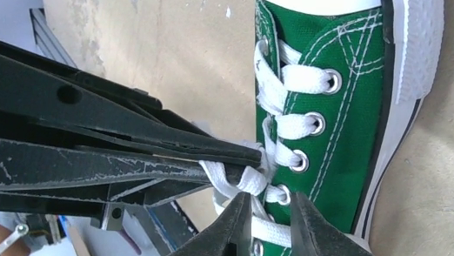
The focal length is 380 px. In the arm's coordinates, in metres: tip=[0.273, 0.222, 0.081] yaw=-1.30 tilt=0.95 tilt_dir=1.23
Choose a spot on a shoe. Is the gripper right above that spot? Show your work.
Shoe: at (350, 14)
Spot straight below the gripper: (297, 186)
Offset right in the picture ≈ 0.007 m
Offset up in the picture ≈ 0.068 m
Picture right, in the arm's axes = (cos(yaw), sin(yaw)) = (cos(-1.30), sin(-1.30)) = (0.267, -0.964)
Picture up, in the arm's axes = (-sin(yaw), cos(yaw)) = (0.964, 0.267)
Move = offset right × picture right + offset up × picture up = 0.007 × (0.267, -0.964) + 0.068 × (0.964, 0.267) = (0.067, 0.011) m
Target = tip + move = (0.273, 0.222) + (0.067, 0.011) = (0.340, 0.233) m
Length of the move = √(0.067² + 0.011²) = 0.068 m
Lined up (within 0.02 m)? 0.068 ≥ 0.02, so no
